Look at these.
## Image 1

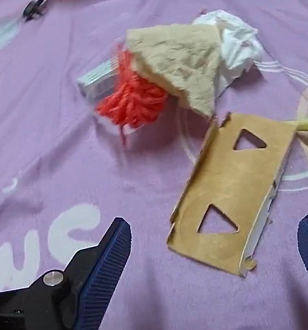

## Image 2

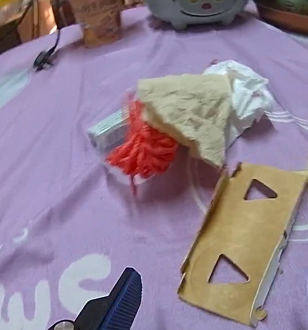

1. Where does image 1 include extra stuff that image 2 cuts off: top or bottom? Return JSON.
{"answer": "bottom"}
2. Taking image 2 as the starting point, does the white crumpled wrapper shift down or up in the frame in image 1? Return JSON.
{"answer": "up"}
